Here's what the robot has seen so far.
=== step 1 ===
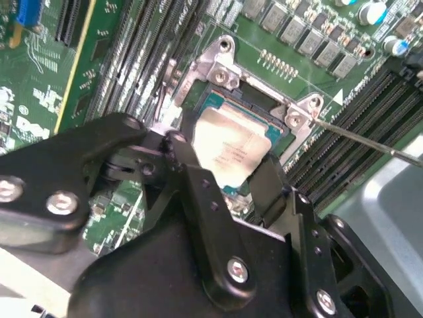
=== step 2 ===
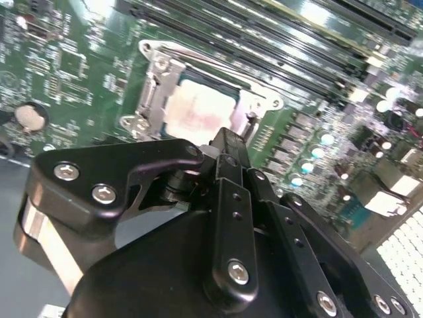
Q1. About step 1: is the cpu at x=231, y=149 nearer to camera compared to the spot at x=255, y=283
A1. No.

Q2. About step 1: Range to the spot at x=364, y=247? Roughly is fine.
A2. About 0.10 m.

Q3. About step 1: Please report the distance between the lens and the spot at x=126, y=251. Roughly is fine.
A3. About 0.06 m.

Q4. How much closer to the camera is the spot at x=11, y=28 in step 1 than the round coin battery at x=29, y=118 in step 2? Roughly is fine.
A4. 0.08 m.

